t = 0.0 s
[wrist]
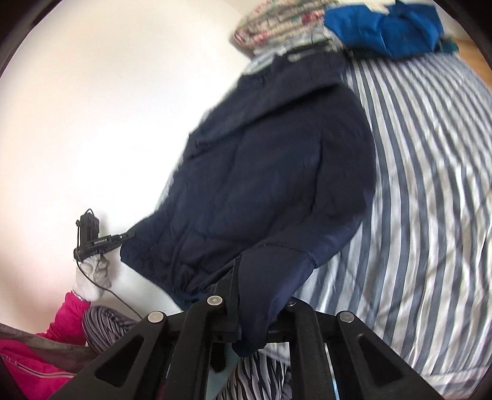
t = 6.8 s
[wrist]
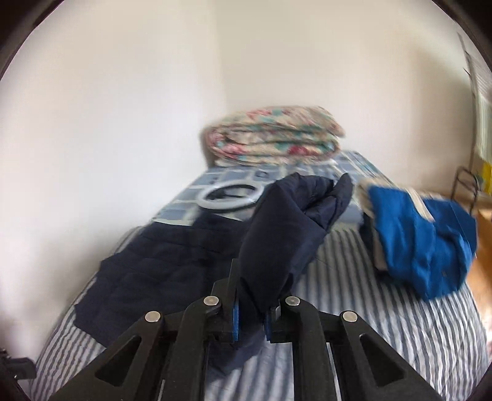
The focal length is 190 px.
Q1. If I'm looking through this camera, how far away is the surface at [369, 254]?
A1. Roughly 32.5cm from the viewpoint.

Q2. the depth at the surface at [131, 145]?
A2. 54.4cm or so.

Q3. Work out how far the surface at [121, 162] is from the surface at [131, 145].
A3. Estimated: 8.0cm.

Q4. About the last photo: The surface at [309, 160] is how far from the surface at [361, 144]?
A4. roughly 79.4cm

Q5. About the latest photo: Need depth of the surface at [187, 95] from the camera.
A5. The camera is 90.3cm from the surface at [187, 95].

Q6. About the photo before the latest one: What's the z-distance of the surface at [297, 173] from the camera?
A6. I'd estimate 23.6cm.

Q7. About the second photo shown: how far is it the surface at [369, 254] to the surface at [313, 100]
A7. Close to 137.4cm.

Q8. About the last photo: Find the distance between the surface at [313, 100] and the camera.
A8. It's roughly 124.1cm from the lens.

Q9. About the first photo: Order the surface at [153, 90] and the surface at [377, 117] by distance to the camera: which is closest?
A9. It looks like the surface at [377, 117] is nearer.

